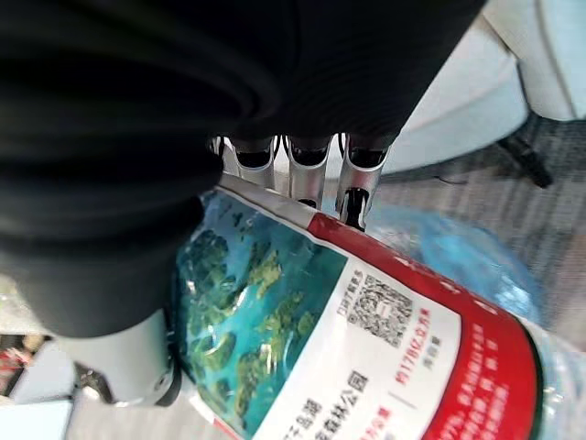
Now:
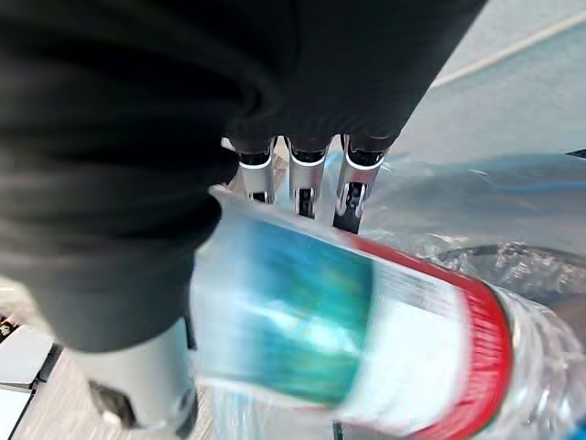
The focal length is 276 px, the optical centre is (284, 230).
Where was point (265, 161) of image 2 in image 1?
on the gripper
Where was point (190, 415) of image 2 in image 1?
on the gripper
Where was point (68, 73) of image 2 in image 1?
on the gripper
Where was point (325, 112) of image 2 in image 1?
on the gripper
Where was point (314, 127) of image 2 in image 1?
on the gripper
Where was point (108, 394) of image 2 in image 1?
on the gripper
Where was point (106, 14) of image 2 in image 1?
on the gripper
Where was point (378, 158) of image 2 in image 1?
on the gripper
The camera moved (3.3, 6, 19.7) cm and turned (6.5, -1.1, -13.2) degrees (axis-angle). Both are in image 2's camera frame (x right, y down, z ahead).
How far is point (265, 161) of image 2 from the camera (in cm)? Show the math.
Match in image 1: it moves with the camera, so can't triangulate
Estimated depth ≈ 11.0 cm
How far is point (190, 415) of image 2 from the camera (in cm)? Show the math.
Match in image 1: it moves with the camera, so can't triangulate
Estimated depth ≈ 7.4 cm
